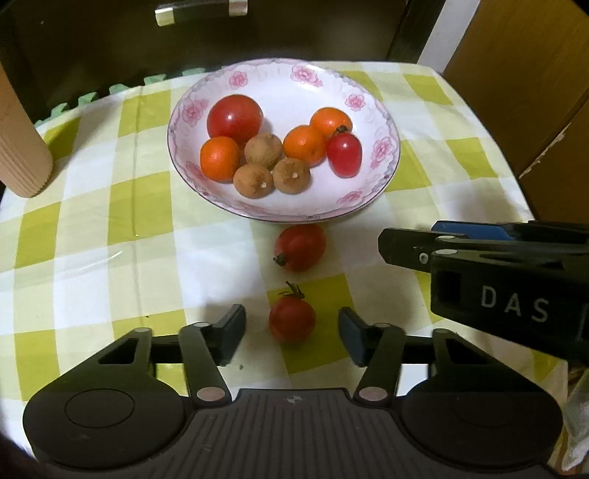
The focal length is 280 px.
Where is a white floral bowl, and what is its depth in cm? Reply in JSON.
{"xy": [355, 102], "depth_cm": 22.5}
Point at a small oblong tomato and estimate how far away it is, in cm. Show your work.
Pixel: (344, 154)
Endpoints: (327, 158), (362, 152)
Span in the image = sqrt((362 - 327)**2 + (158 - 152)**2) = 36 px
True span ~ 2.6 cm
Depth = focal length * true span / span in the image = 280 * 2.6 / 36 = 20.2 cm
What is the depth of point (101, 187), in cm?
18.7
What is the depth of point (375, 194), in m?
0.174
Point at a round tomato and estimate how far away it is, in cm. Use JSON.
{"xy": [235, 119], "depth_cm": 17.7}
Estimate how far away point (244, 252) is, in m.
0.186
